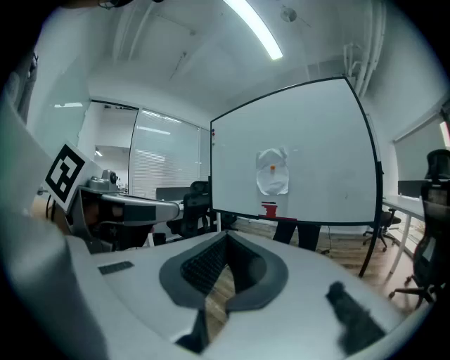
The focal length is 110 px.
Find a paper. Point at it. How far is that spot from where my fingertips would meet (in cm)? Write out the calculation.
Where the fingertips would meet: at (219, 229), depth: about 10.7 cm
Paper: at (272, 171), depth: about 64.0 cm
Ahead = object depth - fingertip depth = 64.0 - 10.7 = 53.3 cm
Right of the fingertips: about 29.7 cm
Down from the fingertips: about -10.0 cm
Straight-line distance = sqrt(ahead^2 + right^2 + down^2) = sqrt(53.3^2 + 29.7^2 + (-10.0)^2) = 61.8 cm
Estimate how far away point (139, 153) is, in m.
1.416
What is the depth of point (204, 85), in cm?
215.1
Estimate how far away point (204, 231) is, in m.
1.464
